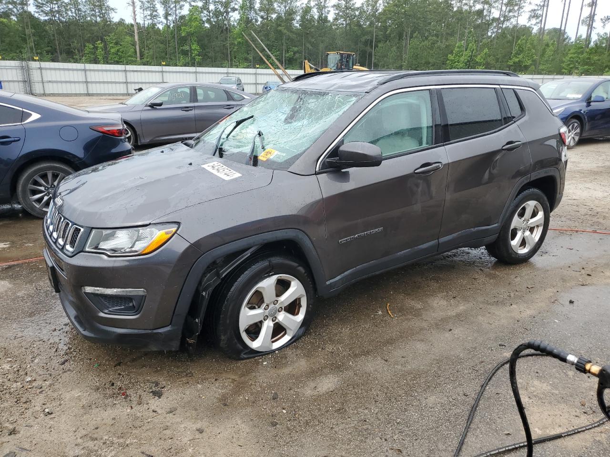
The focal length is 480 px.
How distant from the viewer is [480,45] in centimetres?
6944

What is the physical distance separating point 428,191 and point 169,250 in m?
1.96

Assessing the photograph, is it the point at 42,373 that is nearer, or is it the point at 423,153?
the point at 42,373

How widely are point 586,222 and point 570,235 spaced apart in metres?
0.76

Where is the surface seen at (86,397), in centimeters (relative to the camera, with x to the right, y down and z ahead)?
(-125, 96, 271)

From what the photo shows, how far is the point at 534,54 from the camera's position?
47.8 m

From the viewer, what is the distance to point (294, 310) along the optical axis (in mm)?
3189

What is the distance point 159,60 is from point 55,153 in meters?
75.5

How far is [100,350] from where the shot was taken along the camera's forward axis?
3160 mm

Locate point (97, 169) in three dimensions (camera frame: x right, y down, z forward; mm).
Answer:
(-1532, -434, 3512)

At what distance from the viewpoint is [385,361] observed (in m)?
3.09

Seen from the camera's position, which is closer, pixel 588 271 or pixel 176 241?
pixel 176 241

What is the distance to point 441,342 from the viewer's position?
3.34m

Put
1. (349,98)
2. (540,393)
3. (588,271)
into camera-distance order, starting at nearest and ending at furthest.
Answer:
(540,393) < (349,98) < (588,271)

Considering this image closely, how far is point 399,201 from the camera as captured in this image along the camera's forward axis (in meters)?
3.40

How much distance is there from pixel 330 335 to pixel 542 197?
2558mm

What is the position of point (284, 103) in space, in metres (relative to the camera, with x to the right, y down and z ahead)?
(-0.17, -1.00, 3.81)

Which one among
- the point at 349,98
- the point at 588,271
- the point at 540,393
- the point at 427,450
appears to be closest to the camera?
the point at 427,450

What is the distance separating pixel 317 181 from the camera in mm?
3041

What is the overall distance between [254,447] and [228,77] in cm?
3076

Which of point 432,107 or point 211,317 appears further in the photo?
point 432,107

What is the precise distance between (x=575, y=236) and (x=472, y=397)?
12.2 ft

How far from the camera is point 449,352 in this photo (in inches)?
126
